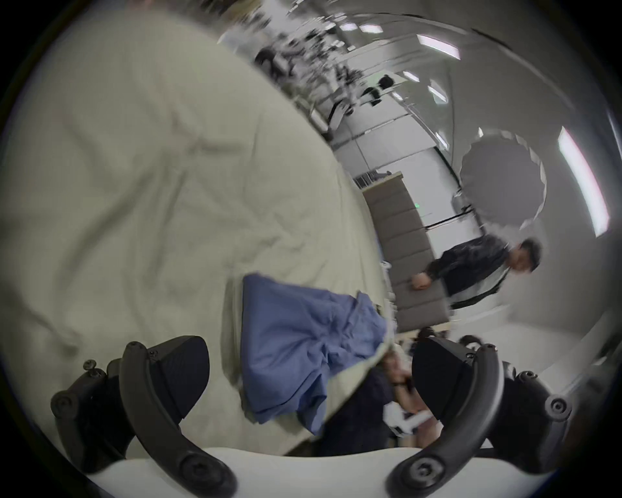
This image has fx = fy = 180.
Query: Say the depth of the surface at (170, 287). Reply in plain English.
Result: Depth: 0.115 m.
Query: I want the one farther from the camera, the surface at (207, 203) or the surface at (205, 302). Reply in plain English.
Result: The surface at (207, 203) sits farther back.
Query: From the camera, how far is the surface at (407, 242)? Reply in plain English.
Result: Looks like 1.130 m.
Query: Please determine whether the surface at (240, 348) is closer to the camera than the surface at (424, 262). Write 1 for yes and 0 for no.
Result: 1
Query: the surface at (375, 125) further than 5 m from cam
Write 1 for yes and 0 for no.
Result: 0
